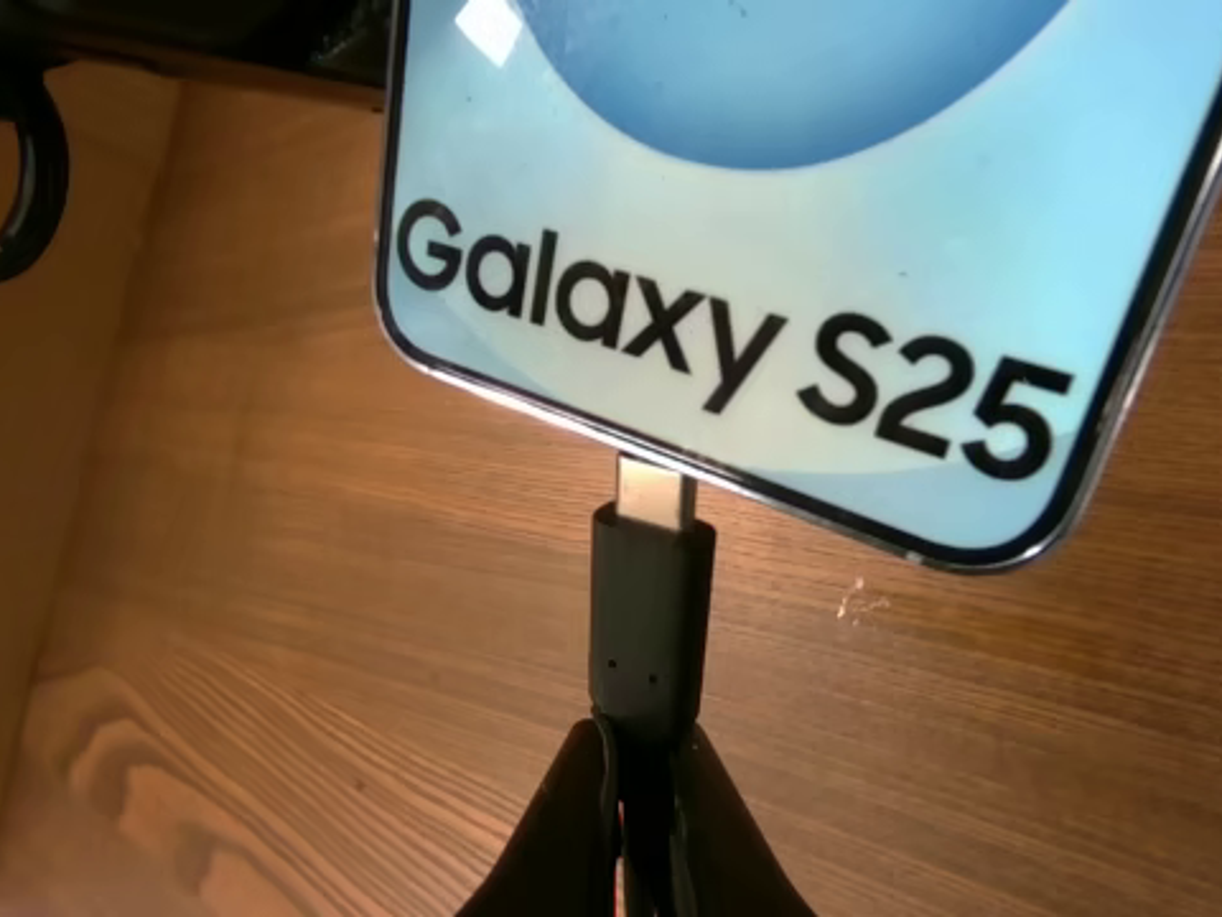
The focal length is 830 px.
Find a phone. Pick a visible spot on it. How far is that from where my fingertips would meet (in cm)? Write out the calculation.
Where the fingertips would meet: pixel (639, 759), depth ≈ 9.5 cm
Phone: pixel (787, 230), depth ≈ 6.5 cm
Forward = object depth − fingertip depth = 6.5 − 9.5 = -3.0 cm
Right of the fingertips ≈ 1.2 cm
Down from the fingertips ≈ -5.3 cm
Total distance = √(forward² + right² + down²) = √((-3.0)² + 1.2² + (-5.3)²) = 6.2 cm
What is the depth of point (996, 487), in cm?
6.1
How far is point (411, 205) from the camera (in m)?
0.081
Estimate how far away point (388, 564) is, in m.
0.481
